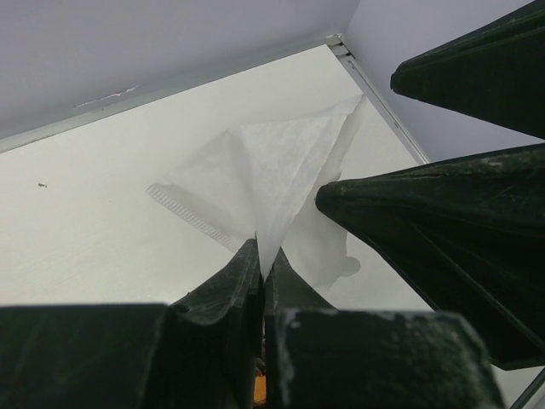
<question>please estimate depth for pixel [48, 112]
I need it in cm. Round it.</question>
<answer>approximately 50 cm</answer>
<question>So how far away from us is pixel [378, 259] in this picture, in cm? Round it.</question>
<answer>approximately 54 cm</answer>
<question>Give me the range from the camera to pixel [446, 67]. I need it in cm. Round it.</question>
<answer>approximately 14 cm</answer>
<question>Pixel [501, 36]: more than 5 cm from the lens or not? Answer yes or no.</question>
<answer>yes</answer>
